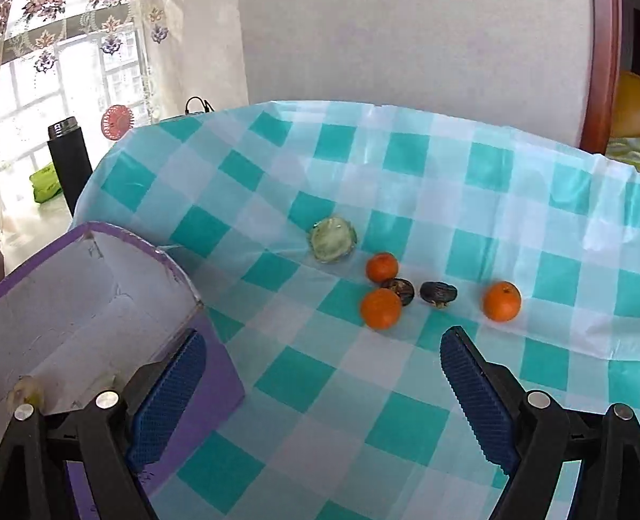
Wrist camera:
1. At what distance from the camera does the spot at pixel (x=350, y=246) appear?
Roughly 400 millimeters.
2. Need depth of the spot at pixel (x=485, y=285) from the camera.
Roughly 355 millimeters.
3. Estimate the camera's range to the spot at pixel (x=350, y=42).
Roughly 749 millimeters.
